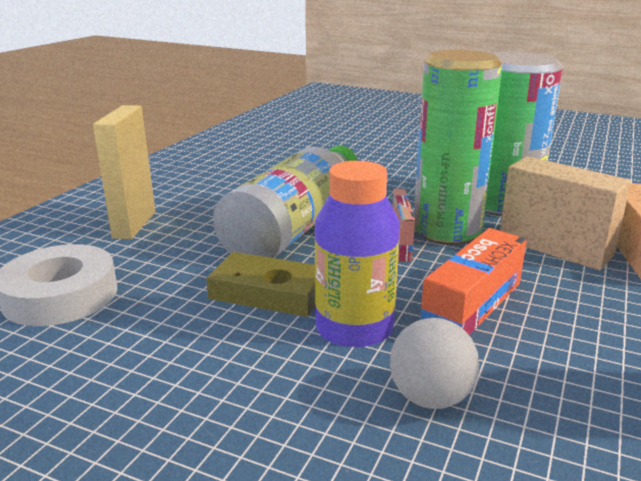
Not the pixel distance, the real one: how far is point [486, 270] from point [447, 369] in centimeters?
9.4
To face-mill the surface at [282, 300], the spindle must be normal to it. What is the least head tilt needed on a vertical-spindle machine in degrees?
90
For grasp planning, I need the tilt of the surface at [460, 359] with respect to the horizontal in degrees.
52
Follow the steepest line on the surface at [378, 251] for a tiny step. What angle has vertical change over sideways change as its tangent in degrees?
89
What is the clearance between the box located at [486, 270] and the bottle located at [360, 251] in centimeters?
1.5
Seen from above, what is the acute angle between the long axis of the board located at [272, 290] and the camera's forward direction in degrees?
71
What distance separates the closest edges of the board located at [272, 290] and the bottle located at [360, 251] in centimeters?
0.6
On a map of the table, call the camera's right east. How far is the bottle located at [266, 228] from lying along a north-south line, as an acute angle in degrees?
27
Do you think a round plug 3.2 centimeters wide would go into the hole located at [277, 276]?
No
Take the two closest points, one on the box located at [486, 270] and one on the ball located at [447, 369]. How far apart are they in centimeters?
2.7
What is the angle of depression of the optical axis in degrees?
27
